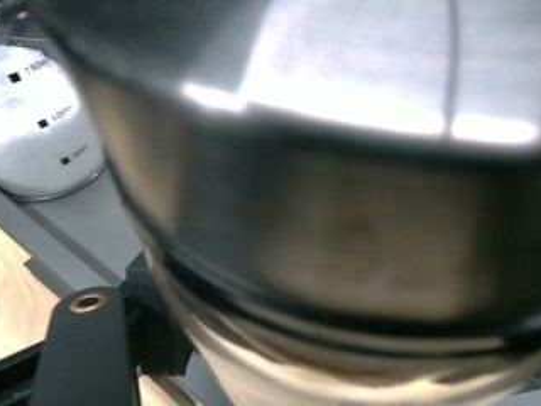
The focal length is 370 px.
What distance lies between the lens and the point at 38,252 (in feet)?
0.513

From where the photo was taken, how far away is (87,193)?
0.203 metres

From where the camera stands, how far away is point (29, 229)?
0.164m

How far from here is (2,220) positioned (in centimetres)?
16.7

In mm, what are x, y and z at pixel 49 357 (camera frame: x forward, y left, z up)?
(55, 32, -22)

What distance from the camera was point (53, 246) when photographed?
0.159m

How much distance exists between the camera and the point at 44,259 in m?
0.154

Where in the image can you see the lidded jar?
(340, 254)

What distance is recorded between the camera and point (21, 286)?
0.304 m

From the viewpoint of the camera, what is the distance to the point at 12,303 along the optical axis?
0.964 ft

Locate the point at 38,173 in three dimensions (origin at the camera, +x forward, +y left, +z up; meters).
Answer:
(0.190, 0.116, 0.015)
